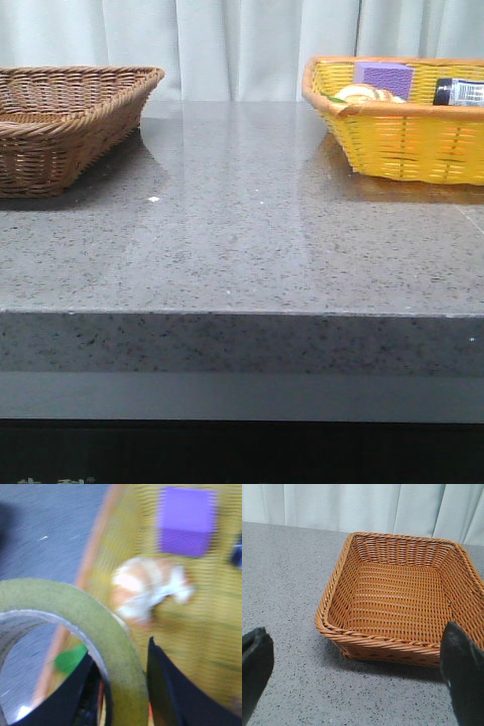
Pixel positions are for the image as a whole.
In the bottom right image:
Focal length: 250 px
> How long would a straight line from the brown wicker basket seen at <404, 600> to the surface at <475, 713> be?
About 0.357 m, straight-line.
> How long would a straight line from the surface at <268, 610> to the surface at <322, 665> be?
About 0.146 m, straight-line.
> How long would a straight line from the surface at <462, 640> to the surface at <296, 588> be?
About 0.405 m, straight-line.
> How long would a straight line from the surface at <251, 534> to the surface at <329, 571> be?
About 0.282 m, straight-line.
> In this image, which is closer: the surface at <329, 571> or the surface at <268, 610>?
The surface at <268, 610> sits closer.
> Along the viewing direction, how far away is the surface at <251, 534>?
It's roughly 0.648 m from the lens.
